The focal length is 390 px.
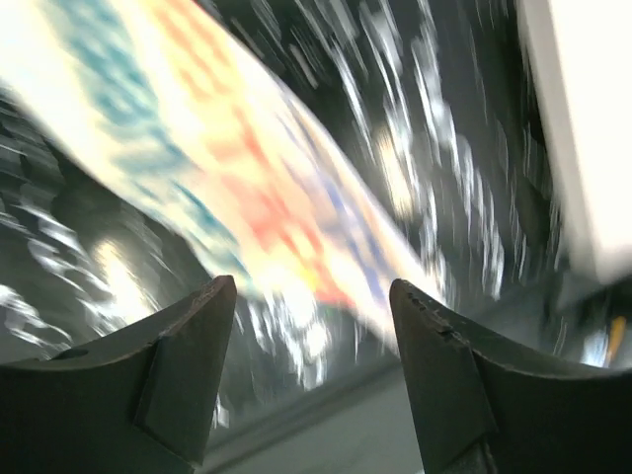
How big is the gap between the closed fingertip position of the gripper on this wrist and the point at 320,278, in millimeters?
198

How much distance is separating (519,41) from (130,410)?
17.99 inches

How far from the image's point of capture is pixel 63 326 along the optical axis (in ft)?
0.951

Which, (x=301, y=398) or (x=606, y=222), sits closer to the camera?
(x=301, y=398)

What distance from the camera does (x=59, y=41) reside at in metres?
0.270

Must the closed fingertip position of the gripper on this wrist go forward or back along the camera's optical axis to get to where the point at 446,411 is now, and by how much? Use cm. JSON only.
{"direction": "back", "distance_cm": 6.2}

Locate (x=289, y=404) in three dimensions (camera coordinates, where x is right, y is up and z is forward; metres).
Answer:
(-0.025, -0.149, 0.349)

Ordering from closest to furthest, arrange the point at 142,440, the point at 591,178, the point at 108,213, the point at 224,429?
1. the point at 142,440
2. the point at 108,213
3. the point at 224,429
4. the point at 591,178

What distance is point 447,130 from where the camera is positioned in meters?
0.370

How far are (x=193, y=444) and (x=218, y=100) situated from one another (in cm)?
26.6

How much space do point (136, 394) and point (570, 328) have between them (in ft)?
1.618

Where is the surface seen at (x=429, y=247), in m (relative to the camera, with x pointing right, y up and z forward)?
(0.109, -0.007, 0.376)

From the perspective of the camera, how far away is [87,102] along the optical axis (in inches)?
11.00

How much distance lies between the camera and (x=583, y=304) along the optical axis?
0.438 meters

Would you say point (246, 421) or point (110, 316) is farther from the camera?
point (246, 421)

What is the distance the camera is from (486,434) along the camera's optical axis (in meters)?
0.067

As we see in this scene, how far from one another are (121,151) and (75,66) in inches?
2.60

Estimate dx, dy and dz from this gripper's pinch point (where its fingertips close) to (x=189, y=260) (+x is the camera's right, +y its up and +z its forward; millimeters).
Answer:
(-102, 3, 163)

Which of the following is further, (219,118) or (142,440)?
(219,118)

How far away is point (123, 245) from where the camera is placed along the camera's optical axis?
297 mm

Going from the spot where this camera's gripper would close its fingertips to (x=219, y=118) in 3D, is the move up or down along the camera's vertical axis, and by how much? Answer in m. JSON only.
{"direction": "up", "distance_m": 0.117}

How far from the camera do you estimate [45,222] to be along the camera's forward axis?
0.280 meters

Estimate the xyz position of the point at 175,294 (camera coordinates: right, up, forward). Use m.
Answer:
(-0.115, -0.044, 0.311)

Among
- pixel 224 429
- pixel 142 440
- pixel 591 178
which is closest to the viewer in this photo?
pixel 142 440

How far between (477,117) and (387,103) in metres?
0.099

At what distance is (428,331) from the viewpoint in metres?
0.102

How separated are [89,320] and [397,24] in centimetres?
36.1
